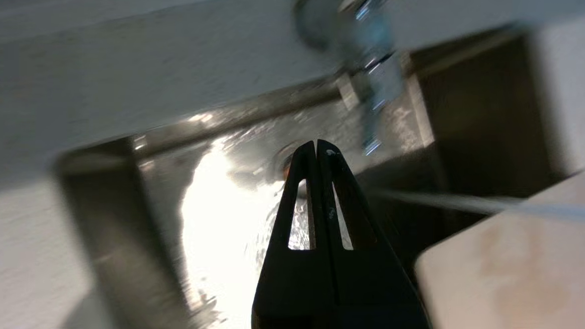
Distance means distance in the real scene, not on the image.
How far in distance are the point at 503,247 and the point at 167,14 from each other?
0.425m

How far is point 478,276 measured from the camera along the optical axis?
0.351 m

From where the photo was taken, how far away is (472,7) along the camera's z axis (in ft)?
1.274

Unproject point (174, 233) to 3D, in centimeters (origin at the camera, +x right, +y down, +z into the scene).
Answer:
(-18.8, 10.9, 51.2)

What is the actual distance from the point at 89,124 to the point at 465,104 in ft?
1.516

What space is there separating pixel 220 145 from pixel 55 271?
11.42 inches

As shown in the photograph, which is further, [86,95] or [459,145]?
[459,145]

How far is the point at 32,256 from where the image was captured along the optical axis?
27.2 centimetres

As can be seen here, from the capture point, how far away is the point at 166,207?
511mm

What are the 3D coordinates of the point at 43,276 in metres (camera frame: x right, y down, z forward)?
(-0.214, 0.096, 0.274)

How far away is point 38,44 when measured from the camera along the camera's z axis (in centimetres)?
27.0

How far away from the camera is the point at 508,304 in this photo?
366mm

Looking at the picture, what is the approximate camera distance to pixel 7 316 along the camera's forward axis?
0.880ft

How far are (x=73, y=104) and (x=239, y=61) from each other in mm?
151

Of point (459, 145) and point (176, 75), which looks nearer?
point (176, 75)

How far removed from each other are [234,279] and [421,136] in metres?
0.402

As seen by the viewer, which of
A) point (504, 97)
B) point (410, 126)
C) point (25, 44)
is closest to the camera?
point (25, 44)

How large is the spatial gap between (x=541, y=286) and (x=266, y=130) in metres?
0.418

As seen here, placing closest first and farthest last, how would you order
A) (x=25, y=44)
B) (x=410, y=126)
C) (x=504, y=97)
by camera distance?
(x=25, y=44), (x=504, y=97), (x=410, y=126)

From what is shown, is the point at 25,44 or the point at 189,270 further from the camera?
the point at 189,270

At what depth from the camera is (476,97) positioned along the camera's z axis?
1.433ft

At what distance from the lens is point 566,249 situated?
38.9cm

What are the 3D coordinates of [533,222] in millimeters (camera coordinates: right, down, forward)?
(279, 68, 372)
